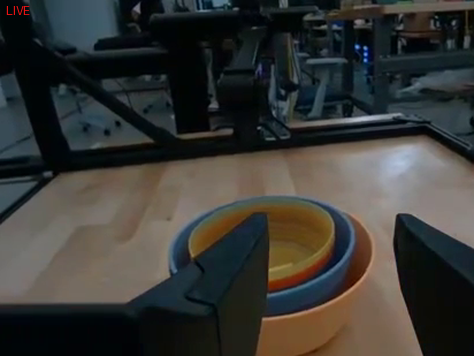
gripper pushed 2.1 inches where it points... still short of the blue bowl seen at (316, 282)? yep
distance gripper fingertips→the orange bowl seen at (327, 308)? 6.1 inches
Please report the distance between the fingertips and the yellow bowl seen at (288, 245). 9.5 inches
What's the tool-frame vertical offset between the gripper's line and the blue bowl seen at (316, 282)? 4.1 inches down
